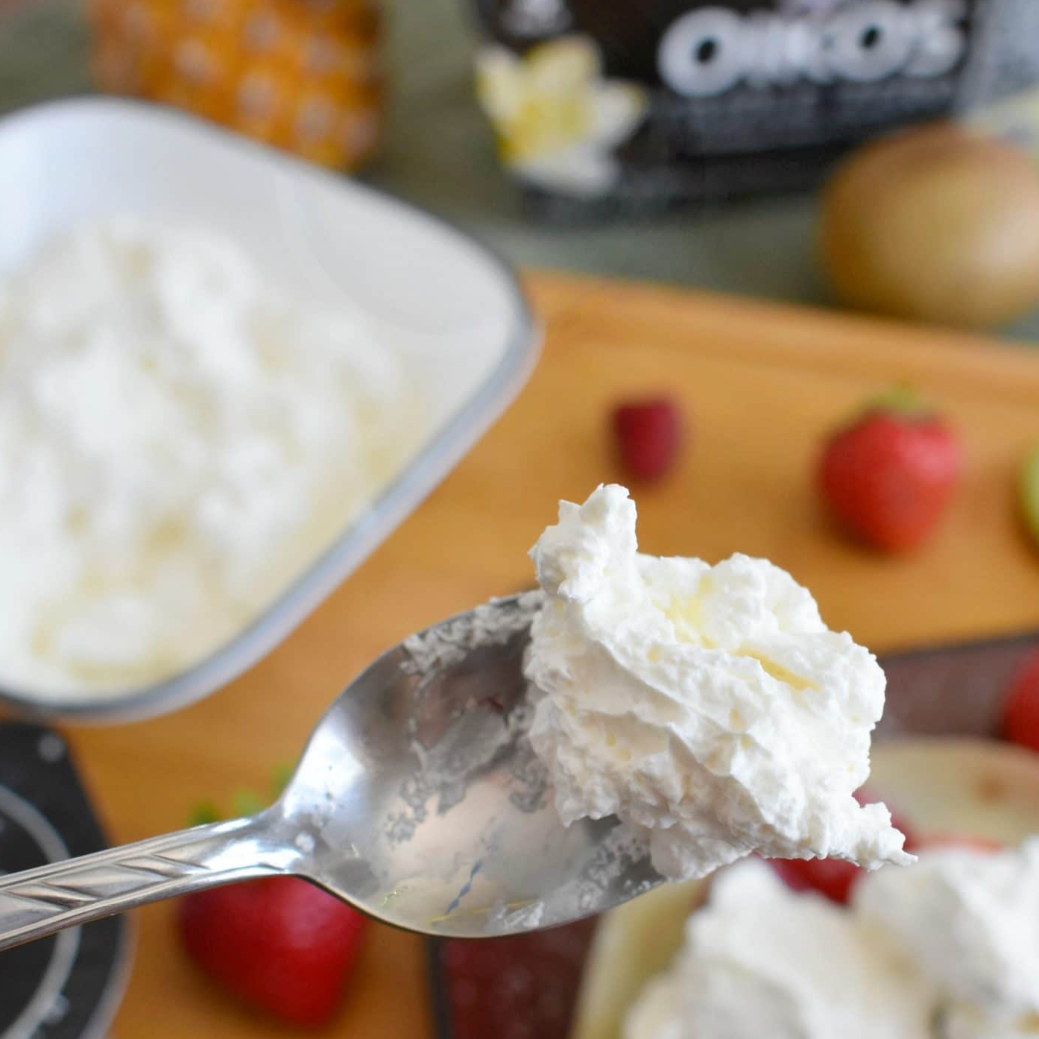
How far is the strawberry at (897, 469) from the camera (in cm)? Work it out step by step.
Endpoints: (887, 400), (887, 556)
Physical span ≈ 3.7 cm
Span in pixels = 556 - 400 = 156 px
Focal length ≈ 2870 px
Depth = focal length · physical span / span in pixels = 2870 · 3.7 / 156 = 68.1 cm
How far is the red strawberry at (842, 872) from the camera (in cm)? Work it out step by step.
Endpoints: (786, 885), (914, 832)
Physical span ≈ 2.9 cm
Span in pixels = √((914 - 786)² + (885 - 832)²) = 139 px
Depth = focal length · physical span / span in pixels = 2870 · 2.9 / 139 = 59.9 cm
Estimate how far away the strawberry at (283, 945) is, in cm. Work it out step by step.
Endpoints: (179, 939), (364, 939)
Physical span ≈ 3.8 cm
Span in pixels = 364 - 179 = 185 px
Depth = focal length · physical span / span in pixels = 2870 · 3.8 / 185 = 59.0 cm
